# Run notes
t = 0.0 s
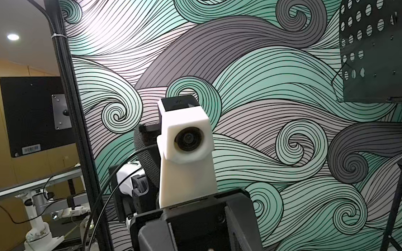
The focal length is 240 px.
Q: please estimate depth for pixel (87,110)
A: 75.9 cm
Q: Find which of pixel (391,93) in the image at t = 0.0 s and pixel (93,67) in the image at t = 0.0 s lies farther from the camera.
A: Pixel (93,67) in the image at t = 0.0 s
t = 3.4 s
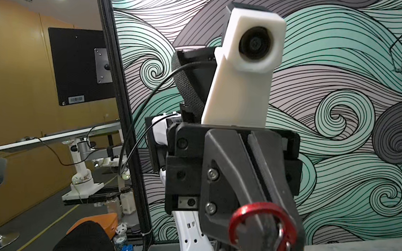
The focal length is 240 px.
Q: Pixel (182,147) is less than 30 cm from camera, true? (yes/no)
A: Yes
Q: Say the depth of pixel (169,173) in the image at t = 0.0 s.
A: 18.3 cm
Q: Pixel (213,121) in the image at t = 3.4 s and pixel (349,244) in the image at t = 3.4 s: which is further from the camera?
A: Pixel (349,244) in the image at t = 3.4 s
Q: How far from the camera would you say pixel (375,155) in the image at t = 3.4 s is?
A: 69.5 cm
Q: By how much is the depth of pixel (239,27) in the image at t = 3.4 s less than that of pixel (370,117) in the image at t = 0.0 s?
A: 60.6 cm
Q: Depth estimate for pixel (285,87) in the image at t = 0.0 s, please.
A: 74.7 cm
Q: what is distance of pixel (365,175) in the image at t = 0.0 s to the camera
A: 75.0 cm
